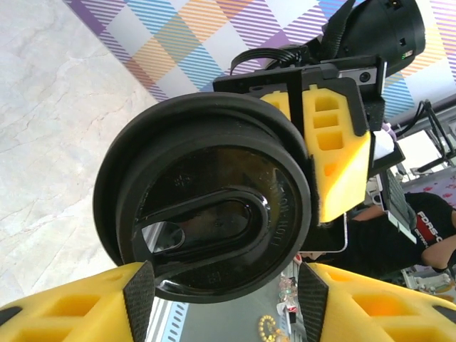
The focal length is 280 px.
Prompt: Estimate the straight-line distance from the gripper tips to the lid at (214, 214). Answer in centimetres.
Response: Roughly 2.3 cm

